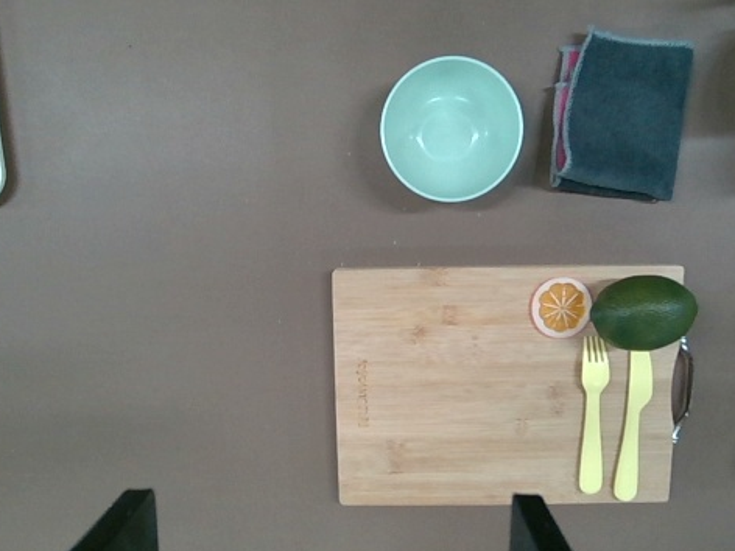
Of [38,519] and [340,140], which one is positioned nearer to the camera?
[340,140]

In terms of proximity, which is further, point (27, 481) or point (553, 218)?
point (27, 481)

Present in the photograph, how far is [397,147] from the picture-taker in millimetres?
538

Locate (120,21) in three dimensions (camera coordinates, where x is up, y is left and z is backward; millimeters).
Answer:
(235, 227, -561)

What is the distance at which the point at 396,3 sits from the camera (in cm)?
54.8

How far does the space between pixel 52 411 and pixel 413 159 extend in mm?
443

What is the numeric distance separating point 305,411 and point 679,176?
42.3 centimetres

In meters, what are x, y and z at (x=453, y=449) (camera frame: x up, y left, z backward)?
(-0.171, -0.085, -0.587)

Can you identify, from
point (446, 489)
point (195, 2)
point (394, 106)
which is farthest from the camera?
point (446, 489)

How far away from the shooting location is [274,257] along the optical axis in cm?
58.3

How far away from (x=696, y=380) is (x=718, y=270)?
110 millimetres

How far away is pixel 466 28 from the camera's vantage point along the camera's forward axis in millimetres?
548

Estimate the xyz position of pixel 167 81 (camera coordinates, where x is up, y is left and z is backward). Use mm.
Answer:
(180, 186, -566)

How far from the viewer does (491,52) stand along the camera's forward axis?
1.805 ft

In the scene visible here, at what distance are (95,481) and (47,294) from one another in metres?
0.20

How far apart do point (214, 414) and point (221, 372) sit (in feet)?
0.15

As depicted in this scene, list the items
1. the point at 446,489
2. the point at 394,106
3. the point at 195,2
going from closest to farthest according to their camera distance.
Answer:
the point at 394,106
the point at 195,2
the point at 446,489

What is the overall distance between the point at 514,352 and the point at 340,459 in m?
0.20

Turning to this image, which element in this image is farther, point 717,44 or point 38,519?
point 38,519

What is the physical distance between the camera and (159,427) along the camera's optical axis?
611mm

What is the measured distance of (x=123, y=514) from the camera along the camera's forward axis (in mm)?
133

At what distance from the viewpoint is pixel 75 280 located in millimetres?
595

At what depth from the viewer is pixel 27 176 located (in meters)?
0.58
